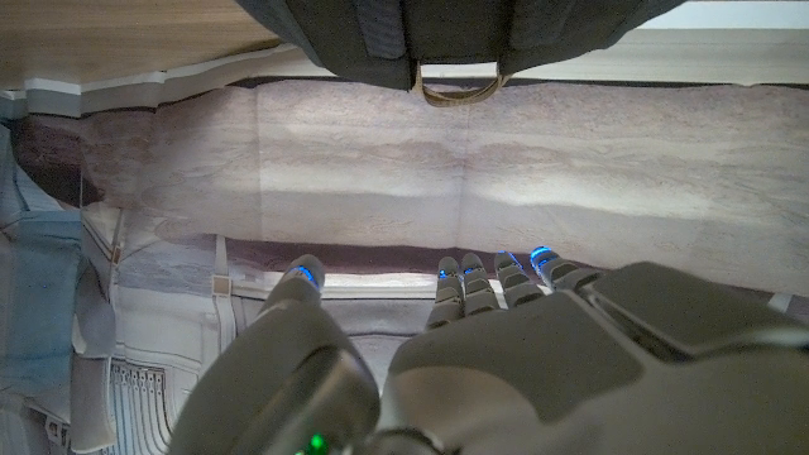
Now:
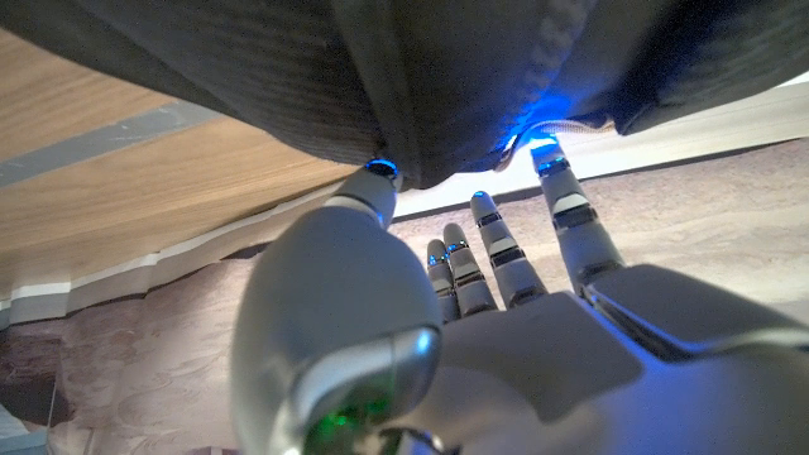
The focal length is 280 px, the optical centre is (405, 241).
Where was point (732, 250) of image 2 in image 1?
[637, 169]
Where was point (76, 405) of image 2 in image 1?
[104, 190]
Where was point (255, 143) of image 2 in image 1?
out of view
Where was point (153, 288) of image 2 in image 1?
[163, 104]
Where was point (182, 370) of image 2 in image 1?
[194, 173]
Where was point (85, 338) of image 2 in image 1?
[103, 138]
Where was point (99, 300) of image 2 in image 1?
[112, 106]
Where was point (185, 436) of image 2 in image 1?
[197, 223]
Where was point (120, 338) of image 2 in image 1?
[136, 142]
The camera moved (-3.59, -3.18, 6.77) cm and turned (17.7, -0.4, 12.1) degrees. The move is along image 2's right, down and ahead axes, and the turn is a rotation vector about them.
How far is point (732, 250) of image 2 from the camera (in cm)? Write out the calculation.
Same point in image 1: (637, 169)
Lens distortion: small
Without the rotation = (637, 169) rotated by (-17.7, 0.4, -12.1) degrees = (617, 212)
Shift in x = 617 − 732 = -115 px
Pixels from centre = 617 − 405 = 212 px
Depth = (focal length × move right − pixels from centre × move ahead) ÷ shift = (280 × (-3.59) − 212 × 6.77) ÷ (-115) = (-1005.2 − 1435.24) ÷ (-115) = -2440.44 ÷ (-115) = 21.2 cm
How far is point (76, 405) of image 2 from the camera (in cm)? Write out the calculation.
Same point in image 1: (104, 190)
Lens distortion: small, but non-square pixels can throw off triangulation
Depth by eye ≈ 35.7 cm
